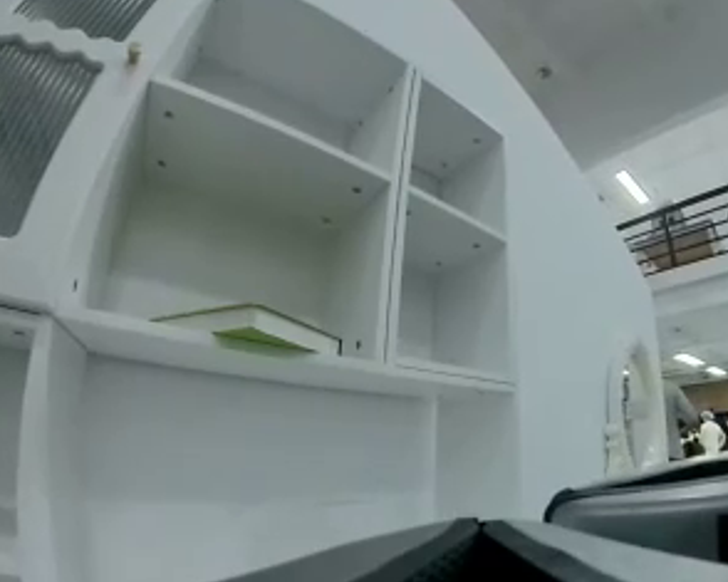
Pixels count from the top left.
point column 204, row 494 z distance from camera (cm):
57.7
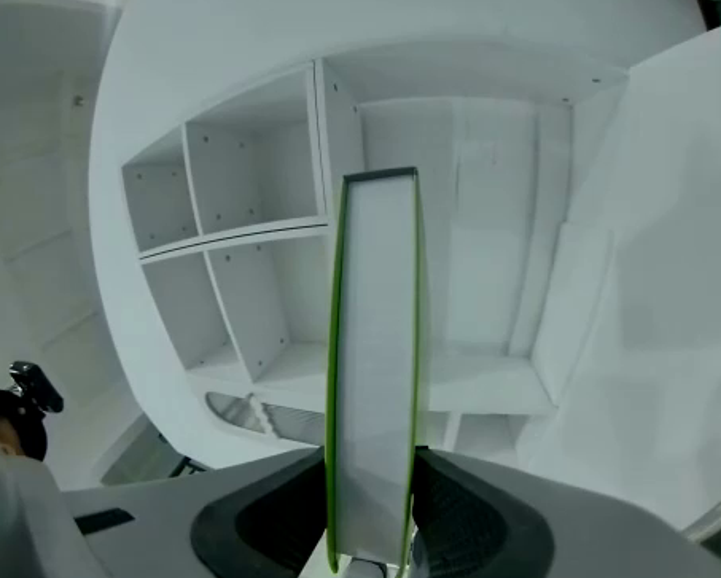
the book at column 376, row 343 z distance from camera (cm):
9.7
